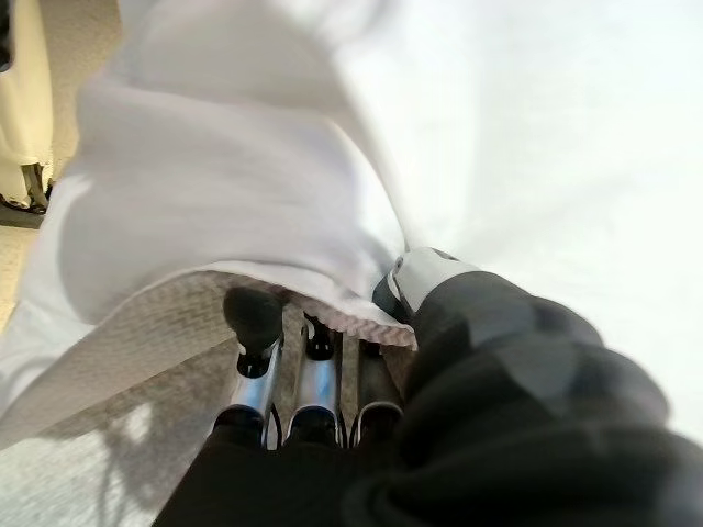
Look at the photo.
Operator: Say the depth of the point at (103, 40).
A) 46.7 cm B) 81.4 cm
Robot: A
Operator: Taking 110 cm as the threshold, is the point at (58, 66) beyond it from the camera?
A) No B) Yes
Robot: A
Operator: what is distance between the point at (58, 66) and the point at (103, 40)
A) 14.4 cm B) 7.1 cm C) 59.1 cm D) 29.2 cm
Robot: B
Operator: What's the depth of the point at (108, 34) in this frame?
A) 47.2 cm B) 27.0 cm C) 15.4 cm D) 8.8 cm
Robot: A
